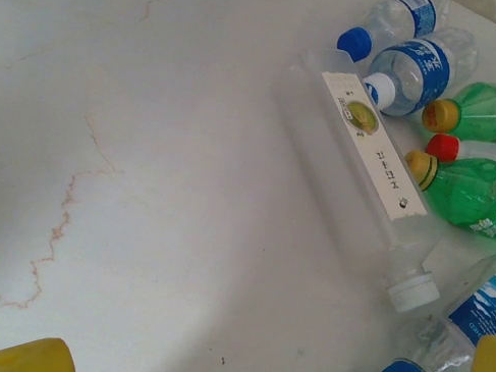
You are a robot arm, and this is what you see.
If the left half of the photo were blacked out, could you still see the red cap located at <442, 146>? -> yes
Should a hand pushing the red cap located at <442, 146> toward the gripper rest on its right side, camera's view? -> yes
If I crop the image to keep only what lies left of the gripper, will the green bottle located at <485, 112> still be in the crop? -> no
